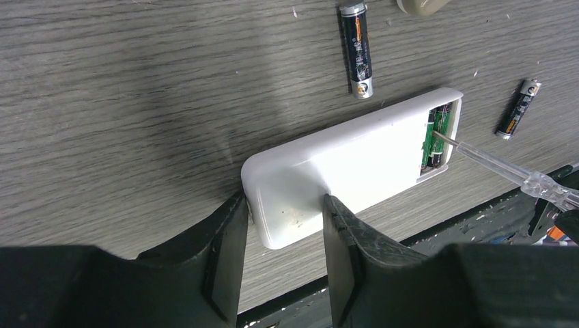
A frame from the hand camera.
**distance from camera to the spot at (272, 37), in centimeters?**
The spot at (272, 37) sits about 11.9 cm away.

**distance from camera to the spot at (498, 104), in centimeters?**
The spot at (498, 104) sits about 20.4 cm away.

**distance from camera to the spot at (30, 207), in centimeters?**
The spot at (30, 207) sits about 11.2 cm away.

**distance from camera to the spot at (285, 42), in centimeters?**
The spot at (285, 42) sits about 12.2 cm away.

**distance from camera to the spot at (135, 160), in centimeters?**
The spot at (135, 160) sits about 12.0 cm away.

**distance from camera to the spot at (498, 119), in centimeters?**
The spot at (498, 119) sits about 21.3 cm away.

